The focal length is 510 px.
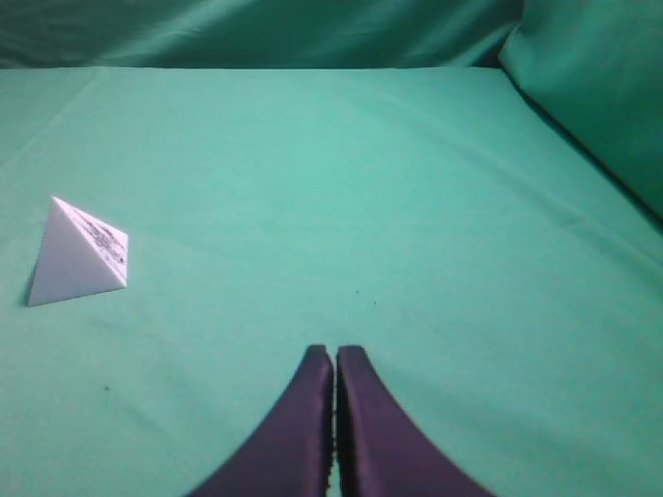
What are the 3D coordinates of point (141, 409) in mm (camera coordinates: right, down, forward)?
(-101, 95, 270)

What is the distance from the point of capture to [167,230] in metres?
0.38

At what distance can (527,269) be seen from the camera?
35.8 centimetres

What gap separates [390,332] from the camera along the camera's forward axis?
312 mm

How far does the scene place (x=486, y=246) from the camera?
376 mm

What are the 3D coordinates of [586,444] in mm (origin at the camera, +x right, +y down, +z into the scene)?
(128, 108, 258)

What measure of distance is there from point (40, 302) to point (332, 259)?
0.19m

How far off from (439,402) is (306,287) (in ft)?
0.37

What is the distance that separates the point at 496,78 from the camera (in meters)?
0.62

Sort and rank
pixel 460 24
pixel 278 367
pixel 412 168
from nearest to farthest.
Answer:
pixel 278 367 < pixel 412 168 < pixel 460 24

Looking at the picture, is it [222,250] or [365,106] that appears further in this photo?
[365,106]

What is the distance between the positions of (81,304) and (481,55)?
561 millimetres

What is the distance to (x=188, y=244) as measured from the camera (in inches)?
14.64

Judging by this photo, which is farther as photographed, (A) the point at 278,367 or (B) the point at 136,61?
(B) the point at 136,61

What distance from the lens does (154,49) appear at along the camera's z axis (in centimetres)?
61.9

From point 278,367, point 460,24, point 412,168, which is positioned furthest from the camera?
point 460,24

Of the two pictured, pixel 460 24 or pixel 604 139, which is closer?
pixel 604 139

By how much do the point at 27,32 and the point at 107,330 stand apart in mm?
457

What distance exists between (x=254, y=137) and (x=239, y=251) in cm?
16.9

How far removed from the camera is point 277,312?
1.063ft

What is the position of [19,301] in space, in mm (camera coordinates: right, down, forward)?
(-200, 46, 326)

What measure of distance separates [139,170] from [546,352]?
35.2cm

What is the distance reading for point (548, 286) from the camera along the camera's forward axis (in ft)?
1.13
